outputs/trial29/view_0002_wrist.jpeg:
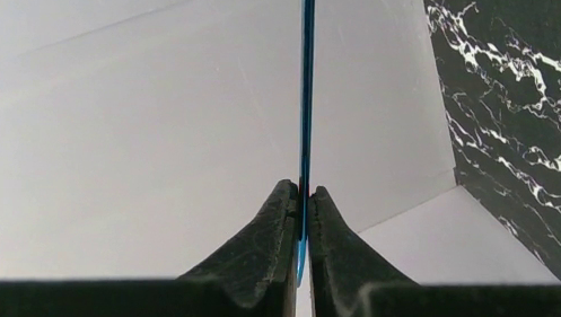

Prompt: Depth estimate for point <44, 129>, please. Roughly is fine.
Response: Approximately 580 mm

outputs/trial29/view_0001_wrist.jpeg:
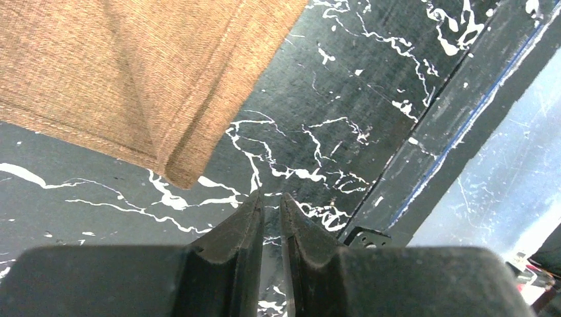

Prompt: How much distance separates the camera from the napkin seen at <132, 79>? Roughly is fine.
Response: Approximately 169 mm

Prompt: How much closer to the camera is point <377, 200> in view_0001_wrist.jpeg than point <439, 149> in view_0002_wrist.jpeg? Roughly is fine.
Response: 377 mm

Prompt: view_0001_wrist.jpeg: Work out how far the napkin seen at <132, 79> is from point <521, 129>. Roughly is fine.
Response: Approximately 452 mm

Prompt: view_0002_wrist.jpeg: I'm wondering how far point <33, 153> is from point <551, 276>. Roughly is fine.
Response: Approximately 619 mm

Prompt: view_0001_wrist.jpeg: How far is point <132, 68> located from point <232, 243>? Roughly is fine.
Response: Approximately 127 mm

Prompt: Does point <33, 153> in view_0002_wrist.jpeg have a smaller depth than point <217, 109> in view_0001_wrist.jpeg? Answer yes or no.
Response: No

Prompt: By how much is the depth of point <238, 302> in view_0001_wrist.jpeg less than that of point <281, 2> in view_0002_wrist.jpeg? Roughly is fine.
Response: 497 mm

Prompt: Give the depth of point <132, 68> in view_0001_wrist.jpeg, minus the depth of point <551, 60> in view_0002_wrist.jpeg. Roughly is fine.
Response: -220 mm

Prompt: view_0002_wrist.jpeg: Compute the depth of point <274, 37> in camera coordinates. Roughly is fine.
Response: Approximately 576 mm

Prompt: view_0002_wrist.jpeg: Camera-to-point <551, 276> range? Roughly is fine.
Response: Approximately 545 mm

